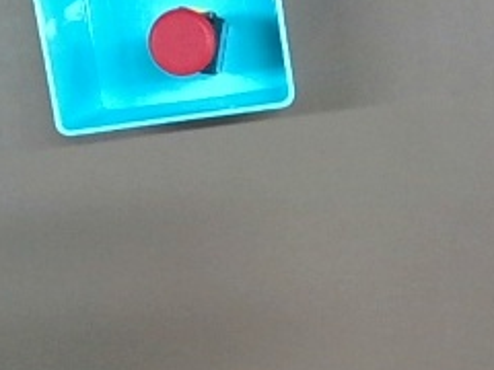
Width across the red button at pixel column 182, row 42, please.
That'd be about 39 mm.
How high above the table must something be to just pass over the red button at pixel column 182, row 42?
It reaches 79 mm.
